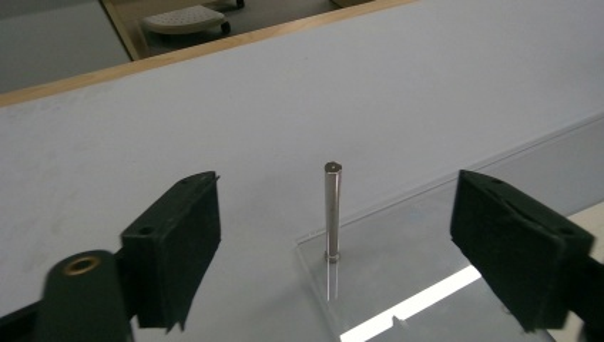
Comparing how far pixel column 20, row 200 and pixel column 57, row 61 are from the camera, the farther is pixel column 57, row 61.
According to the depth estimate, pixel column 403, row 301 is 14 cm from the camera.
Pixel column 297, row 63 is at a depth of 29 cm.
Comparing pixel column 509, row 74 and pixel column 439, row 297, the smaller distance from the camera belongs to pixel column 439, row 297.
